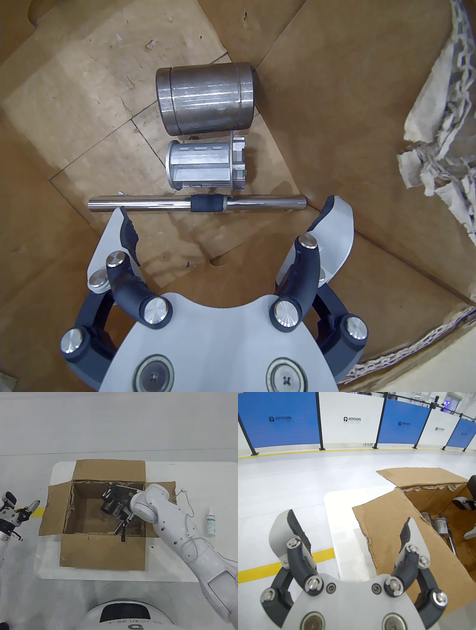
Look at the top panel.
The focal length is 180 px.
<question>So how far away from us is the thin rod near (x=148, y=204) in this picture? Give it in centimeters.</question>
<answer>approx. 17.6 centimeters</answer>
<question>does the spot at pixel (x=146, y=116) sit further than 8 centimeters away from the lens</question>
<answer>yes</answer>
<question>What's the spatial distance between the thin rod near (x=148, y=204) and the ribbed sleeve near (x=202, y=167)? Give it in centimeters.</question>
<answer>approx. 7.2 centimeters</answer>
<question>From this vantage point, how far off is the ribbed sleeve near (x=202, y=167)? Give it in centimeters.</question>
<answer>approx. 14.3 centimeters</answer>
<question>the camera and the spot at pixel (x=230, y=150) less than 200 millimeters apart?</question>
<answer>yes</answer>
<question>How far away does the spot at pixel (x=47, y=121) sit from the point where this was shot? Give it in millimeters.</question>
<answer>approx. 159 millimeters</answer>
